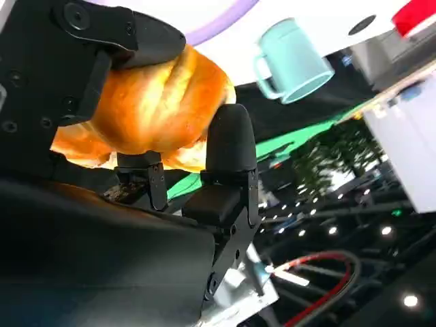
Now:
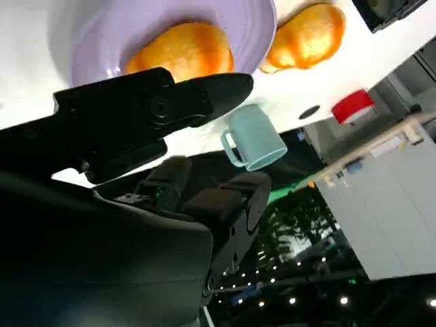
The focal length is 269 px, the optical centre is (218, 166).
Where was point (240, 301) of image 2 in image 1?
[282, 230]
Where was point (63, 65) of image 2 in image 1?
out of view
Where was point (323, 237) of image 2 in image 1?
[367, 170]
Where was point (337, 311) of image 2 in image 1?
[378, 240]
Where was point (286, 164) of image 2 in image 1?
[329, 93]
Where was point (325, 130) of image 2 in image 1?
[377, 50]
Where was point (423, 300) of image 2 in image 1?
out of view
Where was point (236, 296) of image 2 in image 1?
[278, 226]
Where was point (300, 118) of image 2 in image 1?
[349, 34]
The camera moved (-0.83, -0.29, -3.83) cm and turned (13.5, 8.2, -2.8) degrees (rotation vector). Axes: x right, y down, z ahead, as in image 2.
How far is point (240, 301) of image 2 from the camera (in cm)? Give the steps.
Same point in image 1: (282, 230)
Lens distortion: small
Corrected for the turn = (282, 230) rotated by (-13.5, -8.2, 2.8) degrees = (241, 302)
Parallax in x = 241 - 240 = 1 px, too small to triangulate
Estimated depth ~ 426.9 cm
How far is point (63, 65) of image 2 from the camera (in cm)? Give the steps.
Same point in image 1: out of view, so can't triangulate
Estimated depth ~ 21.7 cm
